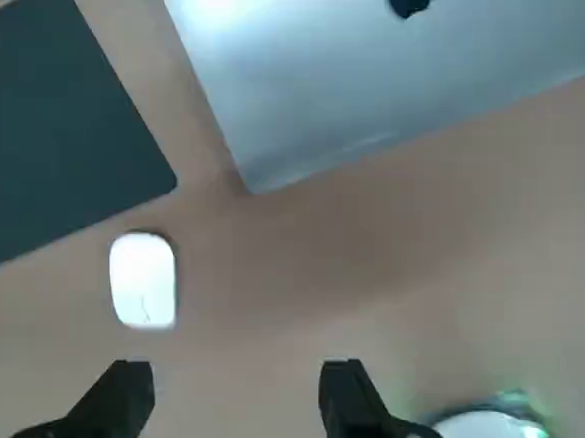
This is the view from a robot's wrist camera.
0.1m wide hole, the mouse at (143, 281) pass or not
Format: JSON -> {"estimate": true}
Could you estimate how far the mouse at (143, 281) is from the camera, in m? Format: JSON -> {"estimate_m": 0.368}
